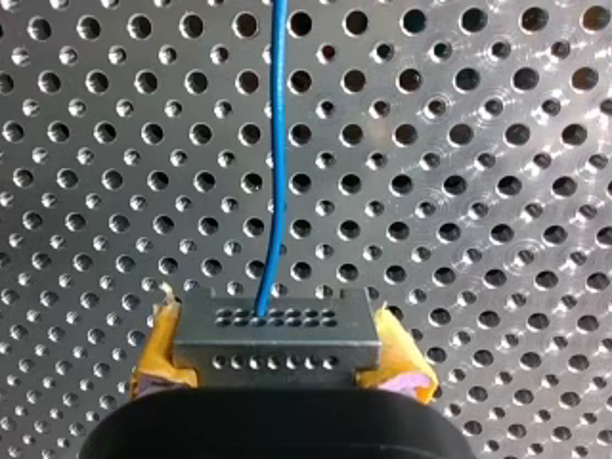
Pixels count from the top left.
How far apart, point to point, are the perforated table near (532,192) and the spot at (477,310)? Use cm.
5.6 centimetres
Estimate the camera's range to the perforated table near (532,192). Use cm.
23.0 centimetres
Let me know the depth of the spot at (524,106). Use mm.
218 millimetres
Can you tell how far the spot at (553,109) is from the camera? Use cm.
22.0 centimetres
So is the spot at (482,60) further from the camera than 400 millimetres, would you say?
No
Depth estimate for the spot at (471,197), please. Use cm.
23.3 centimetres
